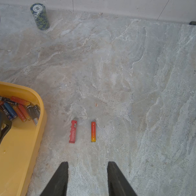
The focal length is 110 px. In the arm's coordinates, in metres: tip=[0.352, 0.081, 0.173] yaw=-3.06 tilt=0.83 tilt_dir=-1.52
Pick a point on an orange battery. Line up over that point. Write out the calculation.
Orange battery: pixel (93, 131)
Spot straight below the gripper: (85, 156)
Error right in the image ≈ 0.017 m
Error up in the image ≈ 0.050 m
Image right, in the arm's axes = (cos(yaw), sin(yaw)) = (cos(-3.06), sin(-3.06)) = (-0.997, -0.082)
Image up, in the arm's axes = (-sin(yaw), cos(yaw)) = (0.082, -0.997)
Move = error right · image right + error up · image up = 0.017 · (-0.997, -0.082) + 0.050 · (0.082, -0.997) = (-0.013, -0.051) m
Goal = tip + move = (0.352, 0.081) + (-0.013, -0.051) = (0.339, 0.030) m
Distance to move = √((-0.013)² + (-0.051)²) = 0.053 m
Lined up before moving (within 0.02 m)? 0.053 ≥ 0.02, so no
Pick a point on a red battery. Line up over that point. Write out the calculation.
Red battery: pixel (73, 131)
Spot straight below the gripper: (85, 156)
Error right in the image ≈ -0.029 m
Error up in the image ≈ 0.049 m
Image right, in the arm's axes = (cos(yaw), sin(yaw)) = (cos(-3.06), sin(-3.06)) = (-0.997, -0.082)
Image up, in the arm's axes = (-sin(yaw), cos(yaw)) = (0.082, -0.997)
Move = error right · image right + error up · image up = -0.029 · (-0.997, -0.082) + 0.049 · (0.082, -0.997) = (0.033, -0.046) m
Goal = tip + move = (0.352, 0.081) + (0.033, -0.046) = (0.385, 0.035) m
Distance to move = √(0.033² + (-0.046)²) = 0.057 m
Lined up before moving (within 0.02 m)? 0.057 ≥ 0.02, so no
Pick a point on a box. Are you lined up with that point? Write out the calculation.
Box: pixel (12, 152)
Spot straight below the gripper: (85, 156)
Error right in the image ≈ -0.161 m
Error up in the image ≈ 0.006 m
Image right, in the arm's axes = (cos(yaw), sin(yaw)) = (cos(-3.06), sin(-3.06)) = (-0.997, -0.082)
Image up, in the arm's axes = (-sin(yaw), cos(yaw)) = (0.082, -0.997)
Move = error right · image right + error up · image up = -0.161 · (-0.997, -0.082) + 0.006 · (0.082, -0.997) = (0.161, 0.007) m
Goal = tip + move = (0.352, 0.081) + (0.161, 0.007) = (0.513, 0.088) m
Distance to move = √(0.161² + 0.007²) = 0.161 m
Lined up (within 0.02 m)? 0.161 ≥ 0.02, so no
